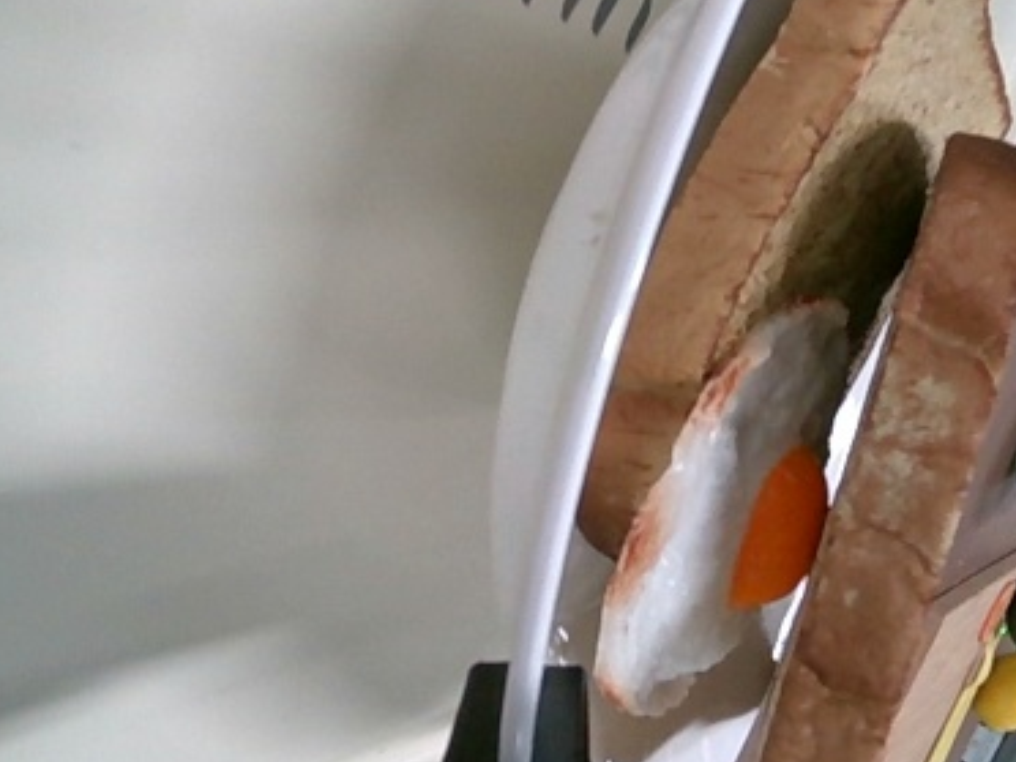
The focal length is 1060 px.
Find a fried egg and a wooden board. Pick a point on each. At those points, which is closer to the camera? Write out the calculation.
Fried egg: at (727, 531), depth ≈ 19.0 cm
Wooden board: at (957, 613), depth ≈ 76.3 cm
Comparison: 19.0 < 76.3
Answer: fried egg
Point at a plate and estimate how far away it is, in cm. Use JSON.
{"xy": [708, 42], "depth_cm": 13.0}
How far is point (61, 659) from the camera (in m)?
0.171
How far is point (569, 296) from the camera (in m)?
0.146
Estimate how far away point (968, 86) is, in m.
0.208
